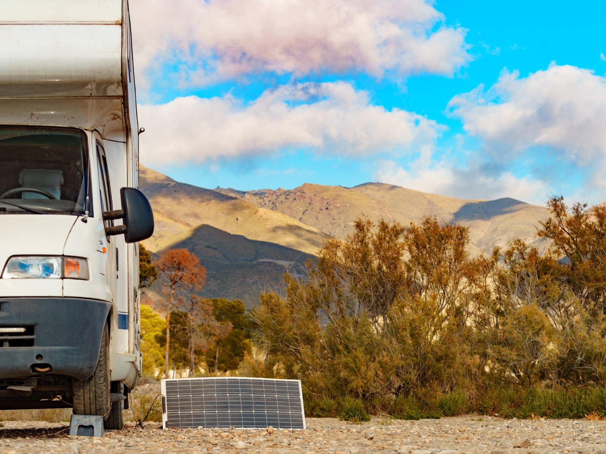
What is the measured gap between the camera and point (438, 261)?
1887 centimetres

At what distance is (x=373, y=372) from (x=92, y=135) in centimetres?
991

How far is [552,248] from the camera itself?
20095 millimetres

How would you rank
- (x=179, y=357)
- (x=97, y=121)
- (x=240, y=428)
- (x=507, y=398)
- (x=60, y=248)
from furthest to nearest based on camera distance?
(x=179, y=357)
(x=507, y=398)
(x=240, y=428)
(x=97, y=121)
(x=60, y=248)

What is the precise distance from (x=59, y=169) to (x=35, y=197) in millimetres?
332

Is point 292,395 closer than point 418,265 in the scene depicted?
Yes

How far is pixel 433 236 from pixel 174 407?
479 inches

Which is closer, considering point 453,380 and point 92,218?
point 92,218

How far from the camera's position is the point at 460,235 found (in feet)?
64.4

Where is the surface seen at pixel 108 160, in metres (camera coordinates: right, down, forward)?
(-1.89, -0.65, 6.60)

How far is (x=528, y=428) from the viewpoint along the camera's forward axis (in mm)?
9544

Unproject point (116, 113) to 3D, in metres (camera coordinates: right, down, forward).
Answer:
(-1.71, -1.04, 6.21)

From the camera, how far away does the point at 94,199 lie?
17.8ft

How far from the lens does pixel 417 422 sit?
12.0 m

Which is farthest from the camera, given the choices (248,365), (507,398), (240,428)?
(248,365)

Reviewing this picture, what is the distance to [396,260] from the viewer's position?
1842 centimetres

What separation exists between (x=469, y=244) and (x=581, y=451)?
17111mm

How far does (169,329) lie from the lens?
47.1 meters

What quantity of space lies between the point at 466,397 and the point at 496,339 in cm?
209

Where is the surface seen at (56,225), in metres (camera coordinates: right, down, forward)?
(-1.79, -0.01, 4.92)

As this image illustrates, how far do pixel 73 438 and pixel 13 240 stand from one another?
167 centimetres

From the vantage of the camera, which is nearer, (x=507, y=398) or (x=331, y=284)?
(x=507, y=398)

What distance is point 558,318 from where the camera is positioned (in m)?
16.7
